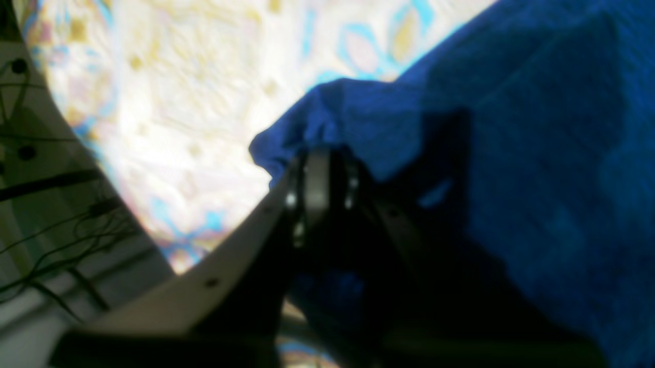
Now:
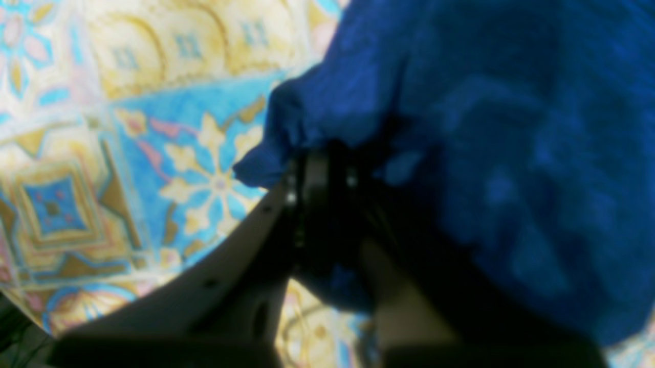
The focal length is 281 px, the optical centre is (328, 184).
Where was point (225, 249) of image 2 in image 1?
on the gripper
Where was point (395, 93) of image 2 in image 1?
moved
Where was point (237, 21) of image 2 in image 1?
out of view
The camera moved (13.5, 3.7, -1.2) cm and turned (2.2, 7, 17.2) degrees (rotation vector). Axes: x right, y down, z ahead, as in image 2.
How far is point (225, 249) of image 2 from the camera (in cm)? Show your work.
Same point in image 1: it moves with the camera, so can't triangulate
Depth by eye: about 6.6 cm
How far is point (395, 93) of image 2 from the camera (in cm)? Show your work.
Same point in image 1: it moved, so can't triangulate
Depth by eye: about 10.5 cm
